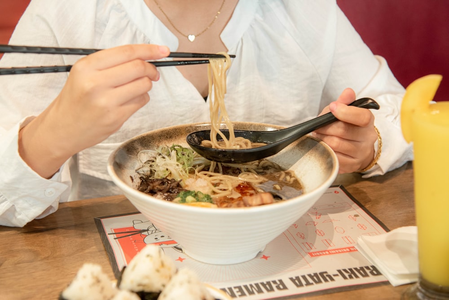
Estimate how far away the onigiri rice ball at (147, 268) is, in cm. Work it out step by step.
Endpoints: (123, 270), (176, 270)
True span: about 4.6 cm
Apparent span = 176 - 123 = 53 px
Focal length: about 830 px
Depth = focal length * true span / apparent span = 830 * 4.6 / 53 = 72.0 cm
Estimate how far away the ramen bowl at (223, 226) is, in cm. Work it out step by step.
Endpoints: (108, 157), (332, 184)
True span: about 22.7 cm
Apparent span = sqrt((332 - 108)^2 + (184 - 157)^2) = 226 px
Depth = focal length * true span / apparent span = 830 * 22.7 / 226 = 83.4 cm
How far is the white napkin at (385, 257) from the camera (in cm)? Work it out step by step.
Endpoints: (356, 248), (418, 249)
True span: about 6.5 cm
Apparent span = sqrt((418 - 356)^2 + (249 - 248)^2) = 62 px
Depth = focal length * true span / apparent span = 830 * 6.5 / 62 = 87.0 cm
